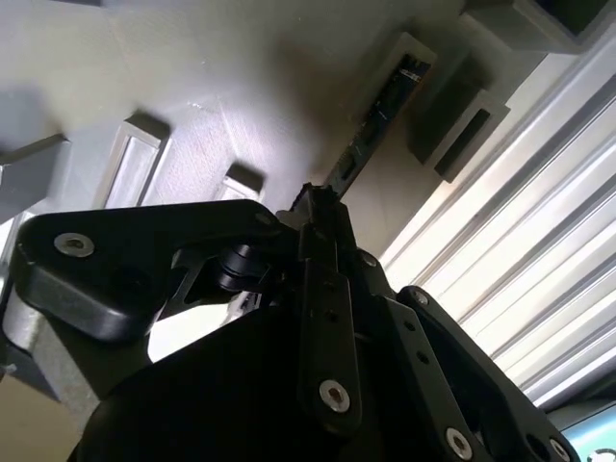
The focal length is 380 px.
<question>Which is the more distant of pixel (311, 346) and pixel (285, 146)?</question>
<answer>Pixel (285, 146)</answer>
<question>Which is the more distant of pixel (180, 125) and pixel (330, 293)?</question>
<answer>Pixel (180, 125)</answer>
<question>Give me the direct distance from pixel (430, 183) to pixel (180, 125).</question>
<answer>~11.6 centimetres</answer>
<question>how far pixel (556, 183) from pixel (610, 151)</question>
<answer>~2.6 centimetres</answer>
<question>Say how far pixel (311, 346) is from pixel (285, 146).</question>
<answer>~11.7 centimetres</answer>
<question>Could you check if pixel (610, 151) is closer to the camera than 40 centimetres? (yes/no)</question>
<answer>Yes</answer>
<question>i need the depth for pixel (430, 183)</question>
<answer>~17.8 centimetres</answer>
